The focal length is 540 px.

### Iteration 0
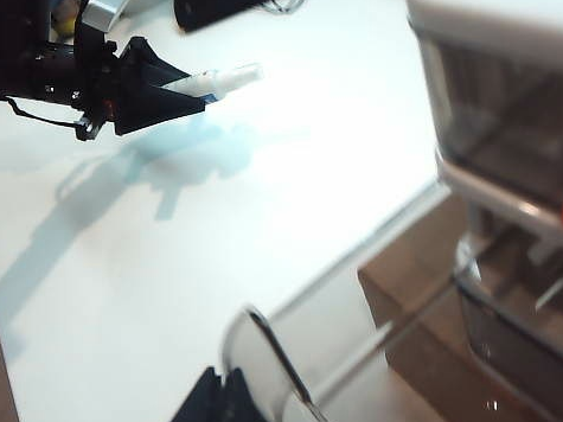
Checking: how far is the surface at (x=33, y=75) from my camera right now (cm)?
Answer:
Approximately 49.0 centimetres.
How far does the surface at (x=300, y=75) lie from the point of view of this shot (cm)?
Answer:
Approximately 62.5 centimetres.
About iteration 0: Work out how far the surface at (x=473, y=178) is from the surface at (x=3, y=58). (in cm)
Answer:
Approximately 47.1 centimetres.
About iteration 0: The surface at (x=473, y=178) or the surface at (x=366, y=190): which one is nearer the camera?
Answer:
The surface at (x=473, y=178).

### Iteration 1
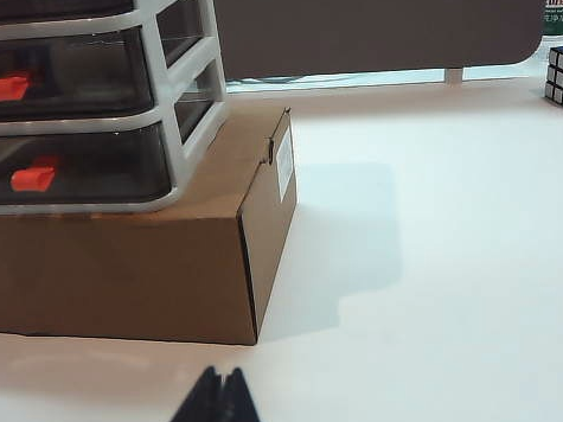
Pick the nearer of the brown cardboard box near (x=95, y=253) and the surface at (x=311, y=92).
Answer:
The brown cardboard box near (x=95, y=253).
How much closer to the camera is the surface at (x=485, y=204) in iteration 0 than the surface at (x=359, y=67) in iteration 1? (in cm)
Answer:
56.5 centimetres.
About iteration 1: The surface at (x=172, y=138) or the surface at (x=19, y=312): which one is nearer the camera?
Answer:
The surface at (x=172, y=138).
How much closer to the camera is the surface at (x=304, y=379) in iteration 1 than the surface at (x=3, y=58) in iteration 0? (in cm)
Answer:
17.0 centimetres.
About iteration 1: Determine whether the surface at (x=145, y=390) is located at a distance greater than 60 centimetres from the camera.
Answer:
No.
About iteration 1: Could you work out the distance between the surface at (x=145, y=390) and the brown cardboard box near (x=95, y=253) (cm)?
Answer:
Approximately 8.4 centimetres.
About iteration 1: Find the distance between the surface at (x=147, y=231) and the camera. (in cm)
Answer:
Approximately 30.4 centimetres.
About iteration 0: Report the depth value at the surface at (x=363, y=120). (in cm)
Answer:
Approximately 52.4 centimetres.
